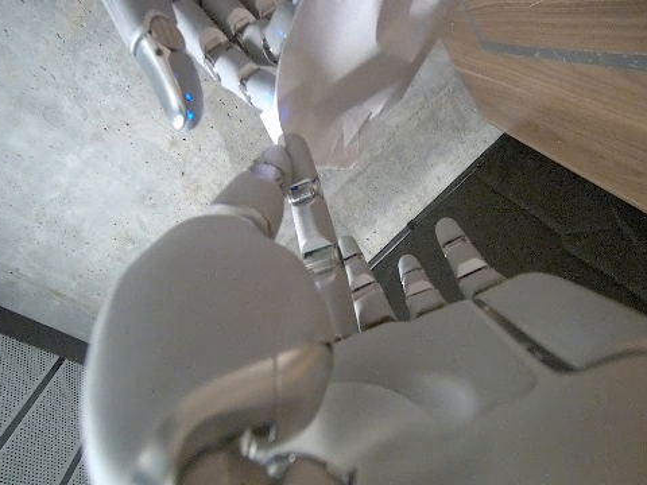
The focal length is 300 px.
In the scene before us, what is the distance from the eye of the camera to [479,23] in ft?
1.663

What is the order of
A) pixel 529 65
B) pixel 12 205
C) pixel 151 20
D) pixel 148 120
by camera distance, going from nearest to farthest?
pixel 151 20, pixel 529 65, pixel 148 120, pixel 12 205

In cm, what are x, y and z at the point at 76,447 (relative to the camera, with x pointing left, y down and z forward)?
(78.3, 60.2, 98.7)

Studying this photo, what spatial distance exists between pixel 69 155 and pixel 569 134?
112.8 centimetres

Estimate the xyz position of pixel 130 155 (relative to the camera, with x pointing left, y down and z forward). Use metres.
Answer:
(0.515, -0.213, 0.841)

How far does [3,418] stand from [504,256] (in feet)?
4.624

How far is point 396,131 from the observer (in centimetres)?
83.6

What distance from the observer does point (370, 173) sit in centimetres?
89.4

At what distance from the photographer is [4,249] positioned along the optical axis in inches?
38.04

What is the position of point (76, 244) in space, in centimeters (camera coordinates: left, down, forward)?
(75.5, 0.7, 96.7)

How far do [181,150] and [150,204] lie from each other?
0.190 meters

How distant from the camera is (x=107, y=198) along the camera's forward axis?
2.943 ft

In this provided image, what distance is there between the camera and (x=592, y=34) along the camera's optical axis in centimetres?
30.5

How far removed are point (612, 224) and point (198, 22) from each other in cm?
61.3

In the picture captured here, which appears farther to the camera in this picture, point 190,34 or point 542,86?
point 542,86

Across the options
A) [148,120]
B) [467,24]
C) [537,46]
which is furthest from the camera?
[148,120]

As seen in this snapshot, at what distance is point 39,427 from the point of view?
95.8 centimetres

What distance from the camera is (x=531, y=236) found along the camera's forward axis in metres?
0.560

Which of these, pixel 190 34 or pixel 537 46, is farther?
pixel 537 46

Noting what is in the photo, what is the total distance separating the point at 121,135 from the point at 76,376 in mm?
825

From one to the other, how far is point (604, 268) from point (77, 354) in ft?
5.011

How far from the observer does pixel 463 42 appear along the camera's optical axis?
61.6 centimetres
